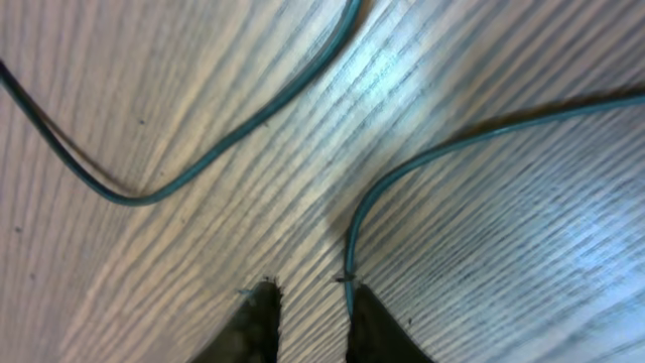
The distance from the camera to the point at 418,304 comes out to 13.1 centimetres.
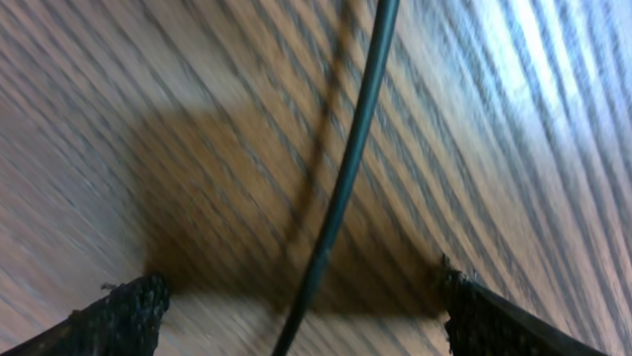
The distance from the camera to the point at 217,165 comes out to 8.1 centimetres.
